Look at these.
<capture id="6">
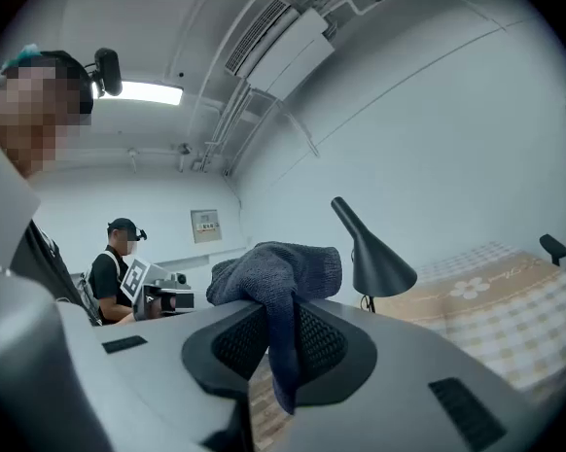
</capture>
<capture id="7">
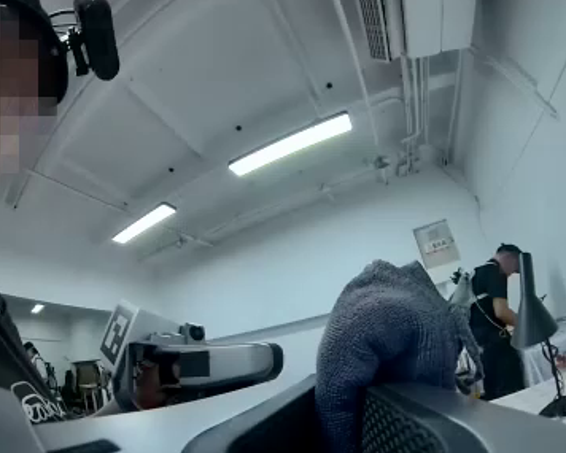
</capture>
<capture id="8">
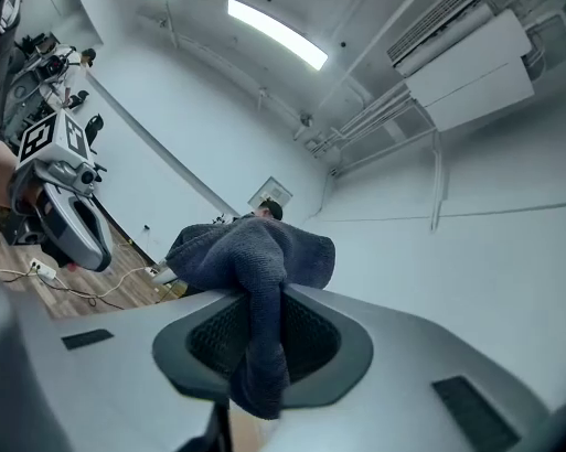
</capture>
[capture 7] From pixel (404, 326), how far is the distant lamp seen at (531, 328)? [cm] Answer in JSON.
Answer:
{"result_cm": 67}
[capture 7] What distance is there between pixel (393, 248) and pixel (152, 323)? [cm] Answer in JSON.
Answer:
{"result_cm": 304}
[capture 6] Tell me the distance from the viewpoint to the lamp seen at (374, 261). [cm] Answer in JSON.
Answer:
{"result_cm": 28}
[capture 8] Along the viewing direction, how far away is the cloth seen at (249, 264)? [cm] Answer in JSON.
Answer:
{"result_cm": 9}
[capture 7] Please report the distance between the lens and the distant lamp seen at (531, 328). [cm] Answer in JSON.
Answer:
{"result_cm": 37}
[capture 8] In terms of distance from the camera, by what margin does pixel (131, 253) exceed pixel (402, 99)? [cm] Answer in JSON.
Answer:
{"result_cm": 73}
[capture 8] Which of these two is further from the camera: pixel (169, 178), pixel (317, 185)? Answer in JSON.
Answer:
{"result": "pixel (317, 185)"}
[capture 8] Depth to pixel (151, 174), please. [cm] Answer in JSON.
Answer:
{"result_cm": 199}
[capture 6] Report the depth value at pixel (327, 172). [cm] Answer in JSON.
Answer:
{"result_cm": 142}
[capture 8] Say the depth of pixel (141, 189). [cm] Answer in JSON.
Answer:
{"result_cm": 196}
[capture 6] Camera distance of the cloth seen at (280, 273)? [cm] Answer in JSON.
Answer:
{"result_cm": 9}
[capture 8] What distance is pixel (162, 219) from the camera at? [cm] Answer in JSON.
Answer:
{"result_cm": 211}
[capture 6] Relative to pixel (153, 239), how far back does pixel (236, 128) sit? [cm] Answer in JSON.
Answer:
{"result_cm": 33}
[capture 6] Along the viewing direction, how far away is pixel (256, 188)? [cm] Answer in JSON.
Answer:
{"result_cm": 233}
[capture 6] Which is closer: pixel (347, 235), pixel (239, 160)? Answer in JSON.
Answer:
{"result": "pixel (347, 235)"}
